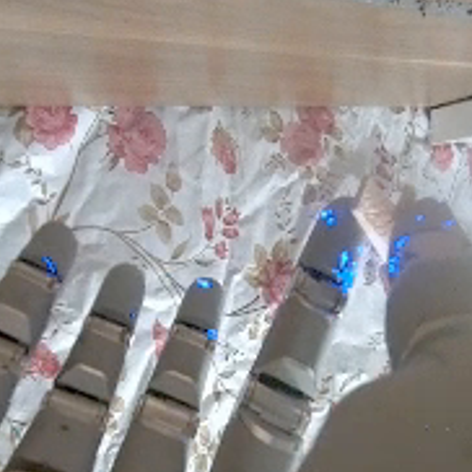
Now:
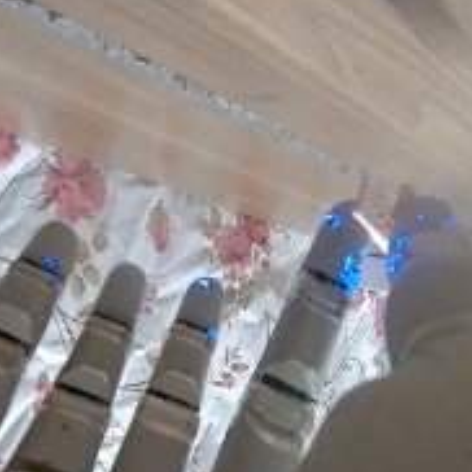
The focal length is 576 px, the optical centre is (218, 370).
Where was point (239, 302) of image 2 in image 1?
[321, 197]
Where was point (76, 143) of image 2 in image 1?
[125, 91]
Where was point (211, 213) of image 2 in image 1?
[270, 118]
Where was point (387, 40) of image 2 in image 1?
out of view
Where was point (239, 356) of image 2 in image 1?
hidden
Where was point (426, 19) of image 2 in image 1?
out of view
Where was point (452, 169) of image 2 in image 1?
out of view
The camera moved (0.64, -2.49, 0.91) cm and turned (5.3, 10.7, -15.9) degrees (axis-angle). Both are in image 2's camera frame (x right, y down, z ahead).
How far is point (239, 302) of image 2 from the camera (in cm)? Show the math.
In image 1: (321, 197)
Lens distortion: small, but non-square pixels can throw off triangulation
Depth ≈ 69.1 cm
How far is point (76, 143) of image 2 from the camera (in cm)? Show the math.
In image 1: (125, 91)
Lens distortion: small, but non-square pixels can throw off triangulation
Depth ≈ 46.5 cm
